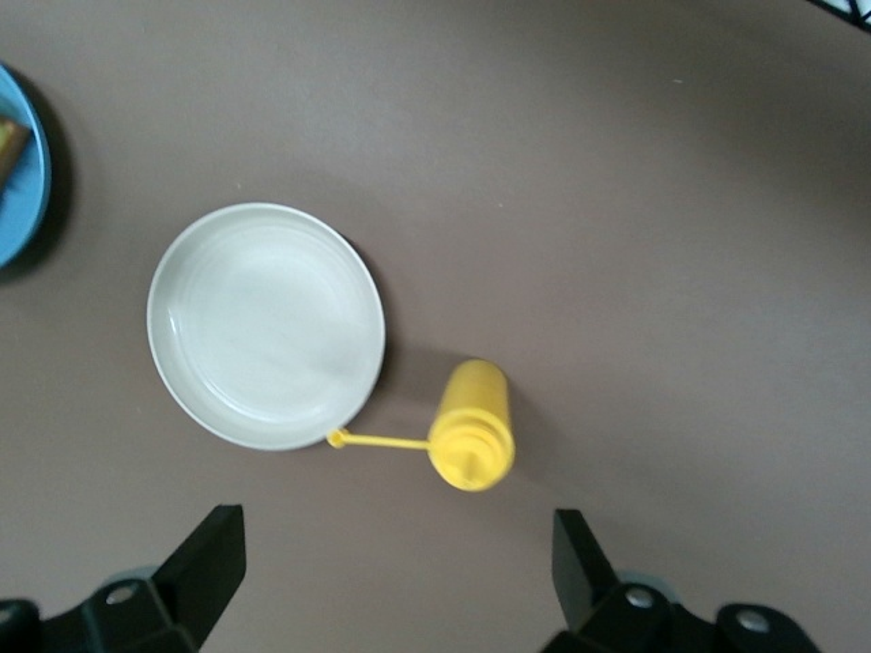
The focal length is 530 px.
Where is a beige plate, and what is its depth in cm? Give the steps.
Position in the image: (266, 323)
Opposite edges: (209, 213), (322, 438)
Apparent size = sqrt((322 - 209)**2 + (438 - 213)**2) = 252 px
Actual size ~ 20.0 cm
Depth = focal length * actual size / apparent size = 530 * 20.0 / 252 = 42.1 cm
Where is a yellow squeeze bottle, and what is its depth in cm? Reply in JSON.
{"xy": [472, 422], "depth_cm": 29.0}
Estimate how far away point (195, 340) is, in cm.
44.5
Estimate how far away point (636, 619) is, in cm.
9.8
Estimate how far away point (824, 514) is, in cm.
41.7
